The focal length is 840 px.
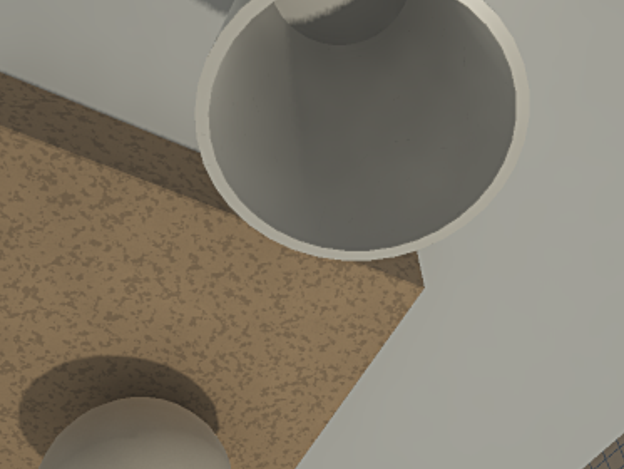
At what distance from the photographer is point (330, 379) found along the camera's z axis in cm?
34.0

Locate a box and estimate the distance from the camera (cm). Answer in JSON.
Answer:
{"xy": [86, 315], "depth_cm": 31.7}

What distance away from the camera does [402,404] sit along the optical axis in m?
0.40

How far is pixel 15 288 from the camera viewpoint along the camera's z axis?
30.9 cm

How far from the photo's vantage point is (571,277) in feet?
1.17

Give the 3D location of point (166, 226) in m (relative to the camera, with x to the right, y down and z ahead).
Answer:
(-0.050, -0.003, 0.295)

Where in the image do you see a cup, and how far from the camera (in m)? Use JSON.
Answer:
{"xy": [358, 87], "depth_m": 0.267}

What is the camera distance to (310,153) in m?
0.24

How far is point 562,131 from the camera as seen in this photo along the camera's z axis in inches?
12.36

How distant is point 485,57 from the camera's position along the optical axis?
20.5 centimetres

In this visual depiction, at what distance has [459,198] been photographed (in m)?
0.21

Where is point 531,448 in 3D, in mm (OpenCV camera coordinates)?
(112, 109, 419)
